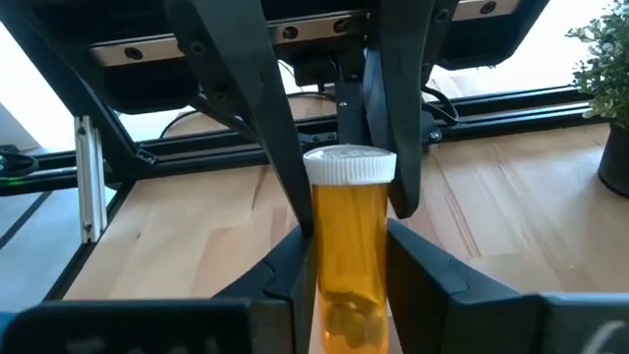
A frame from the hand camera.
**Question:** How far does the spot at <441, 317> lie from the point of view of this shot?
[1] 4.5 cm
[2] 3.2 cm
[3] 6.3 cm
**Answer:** 3

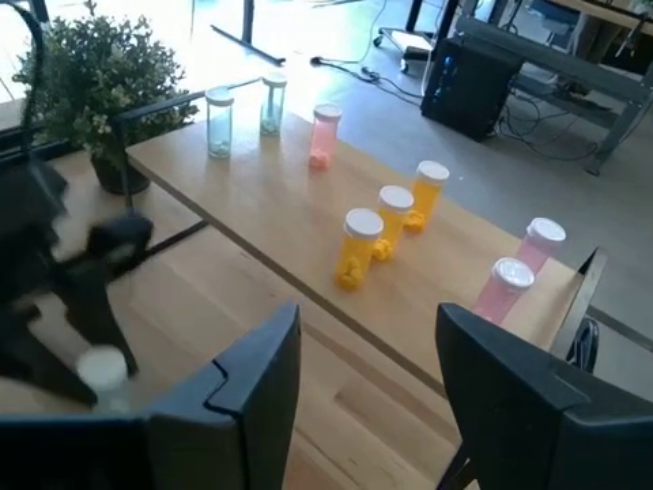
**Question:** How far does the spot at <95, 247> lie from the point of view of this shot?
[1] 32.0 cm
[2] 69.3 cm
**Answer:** 1

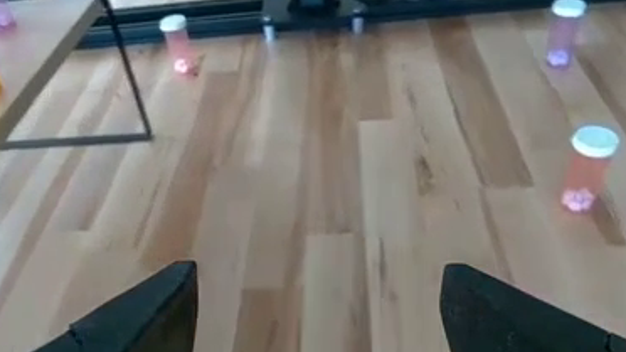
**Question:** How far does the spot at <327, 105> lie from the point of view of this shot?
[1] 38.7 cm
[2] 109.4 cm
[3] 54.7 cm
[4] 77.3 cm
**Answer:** 3

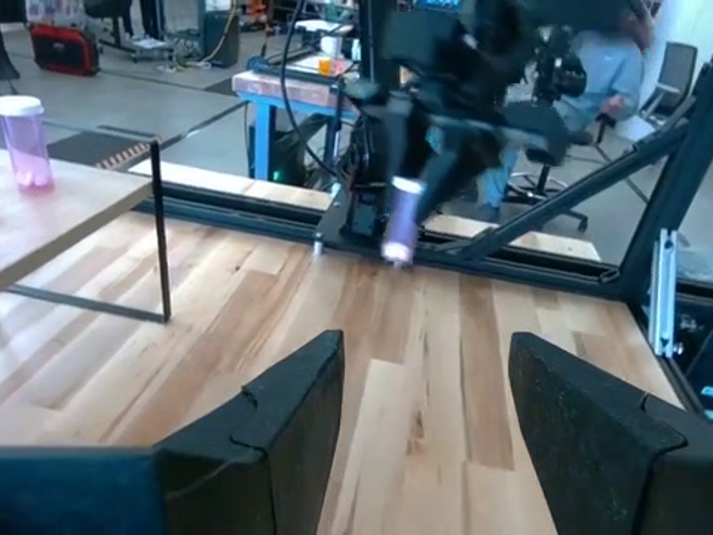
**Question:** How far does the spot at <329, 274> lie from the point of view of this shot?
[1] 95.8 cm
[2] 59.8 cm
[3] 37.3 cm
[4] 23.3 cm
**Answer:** 2

